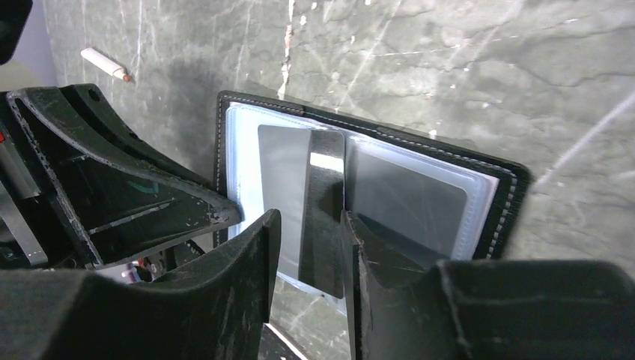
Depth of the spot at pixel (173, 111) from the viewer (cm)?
The estimated depth of the spot at pixel (173, 111) from the camera is 26.0 centimetres.
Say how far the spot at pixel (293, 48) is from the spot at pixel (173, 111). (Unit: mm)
The distance from the spot at pixel (293, 48) to the spot at pixel (173, 111) is 147 millimetres.
